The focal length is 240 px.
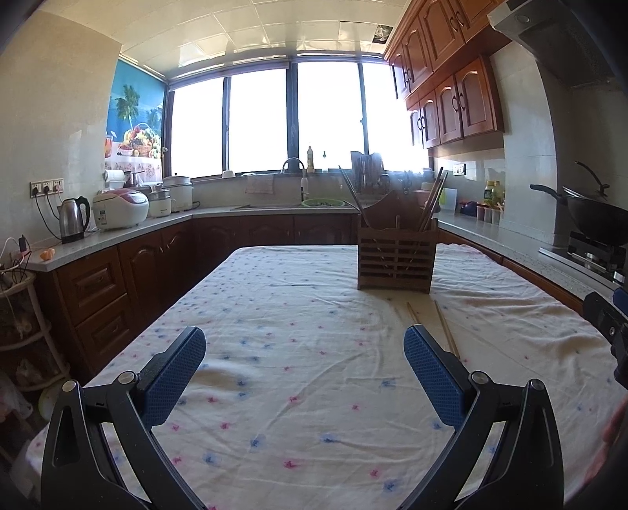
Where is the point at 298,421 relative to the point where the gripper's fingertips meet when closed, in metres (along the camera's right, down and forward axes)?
(-0.003, 0.104, 0.040)

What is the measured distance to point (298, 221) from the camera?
4.890ft

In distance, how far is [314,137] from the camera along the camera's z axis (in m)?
2.014

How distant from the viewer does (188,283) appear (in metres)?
1.491

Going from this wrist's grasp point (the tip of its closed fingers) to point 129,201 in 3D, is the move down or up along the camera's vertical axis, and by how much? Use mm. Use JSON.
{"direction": "up", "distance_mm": 324}

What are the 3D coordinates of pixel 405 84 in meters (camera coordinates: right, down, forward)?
(0.805, -1.352, 1.409)

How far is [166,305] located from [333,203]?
128.7 centimetres

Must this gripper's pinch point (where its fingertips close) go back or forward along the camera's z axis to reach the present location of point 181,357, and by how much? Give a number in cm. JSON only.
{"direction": "back", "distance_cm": 4.9}

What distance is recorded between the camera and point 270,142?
2066 millimetres

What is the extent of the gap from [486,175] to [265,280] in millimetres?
1544

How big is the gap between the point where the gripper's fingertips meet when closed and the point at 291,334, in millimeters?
186

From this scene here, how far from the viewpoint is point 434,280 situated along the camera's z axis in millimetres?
459

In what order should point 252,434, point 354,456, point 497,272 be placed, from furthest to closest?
point 497,272 → point 252,434 → point 354,456

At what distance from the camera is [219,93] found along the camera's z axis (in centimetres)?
192.6

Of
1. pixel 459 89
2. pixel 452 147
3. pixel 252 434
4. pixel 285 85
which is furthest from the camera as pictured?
pixel 285 85

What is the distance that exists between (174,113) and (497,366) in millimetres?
2921

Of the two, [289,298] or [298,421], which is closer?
[298,421]

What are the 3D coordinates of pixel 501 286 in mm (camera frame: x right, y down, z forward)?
(428, 63, 389)

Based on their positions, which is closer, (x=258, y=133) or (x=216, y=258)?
(x=216, y=258)

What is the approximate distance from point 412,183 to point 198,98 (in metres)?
2.239

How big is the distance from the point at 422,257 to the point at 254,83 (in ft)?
7.817

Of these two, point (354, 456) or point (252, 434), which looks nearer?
point (354, 456)

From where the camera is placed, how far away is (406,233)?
15.36 inches

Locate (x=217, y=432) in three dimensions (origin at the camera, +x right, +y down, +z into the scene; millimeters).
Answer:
(-70, 145, 153)

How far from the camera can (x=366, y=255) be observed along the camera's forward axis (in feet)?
1.390

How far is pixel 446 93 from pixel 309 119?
50.18 inches

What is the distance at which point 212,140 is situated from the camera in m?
2.072
